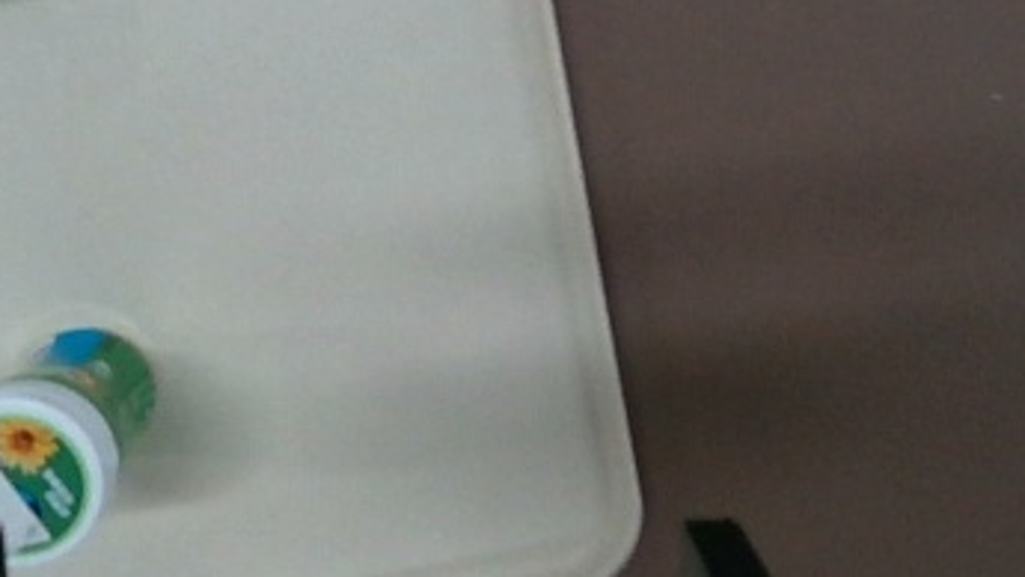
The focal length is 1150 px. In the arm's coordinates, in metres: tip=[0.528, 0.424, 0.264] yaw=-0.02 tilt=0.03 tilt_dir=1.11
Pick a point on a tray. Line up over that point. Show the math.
Tray: at (271, 150)
Spot straight below the gripper: (389, 205)
Gap right in the picture ~ -0.043 m
Gap up in the picture ~ 0.021 m
Picture right, in the arm's axes = (cos(yaw), sin(yaw)) = (cos(-0.02), sin(-0.02)) = (1.000, -0.020)
Picture up, in the arm's axes = (-sin(yaw), cos(yaw)) = (0.020, 1.000)
Move = gap right * picture right + gap up * picture up = -0.043 * (1.000, -0.020) + 0.021 * (0.020, 1.000) = (-0.043, 0.022) m
New position = tip + move = (0.528, 0.424) + (-0.043, 0.022) = (0.485, 0.446) m
Distance to move = sqrt((-0.043)**2 + 0.022**2) = 0.048 m
Already lined up (within 0.02 m)? 0.048 >= 0.02, so no
